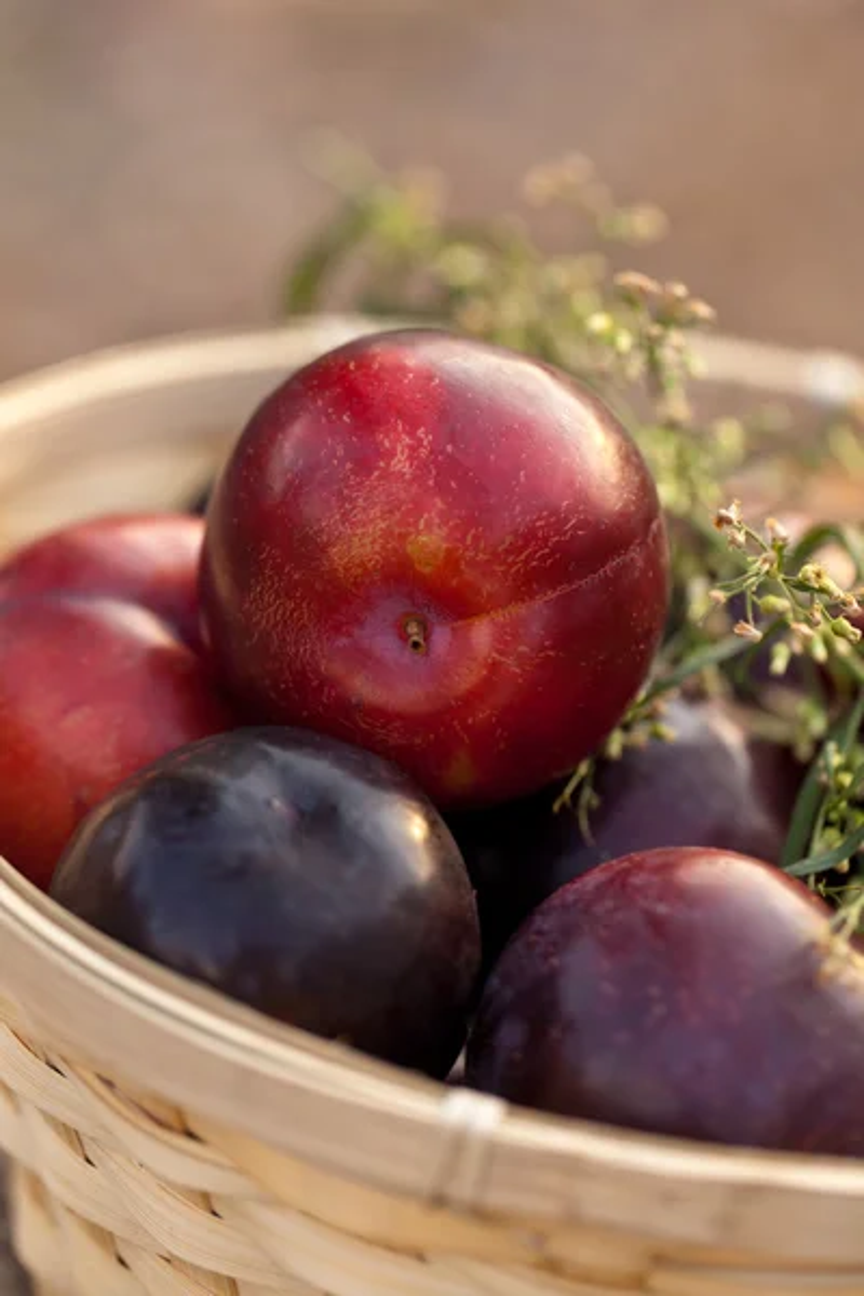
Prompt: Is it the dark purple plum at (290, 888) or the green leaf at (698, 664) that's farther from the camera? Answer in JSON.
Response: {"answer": "green leaf"}

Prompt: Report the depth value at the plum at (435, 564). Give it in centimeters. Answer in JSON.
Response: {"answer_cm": 32.6}

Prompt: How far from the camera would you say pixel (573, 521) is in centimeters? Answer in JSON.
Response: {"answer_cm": 32.7}

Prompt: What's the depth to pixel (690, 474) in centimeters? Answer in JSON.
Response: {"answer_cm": 39.8}

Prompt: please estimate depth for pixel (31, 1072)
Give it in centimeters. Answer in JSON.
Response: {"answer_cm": 31.6}

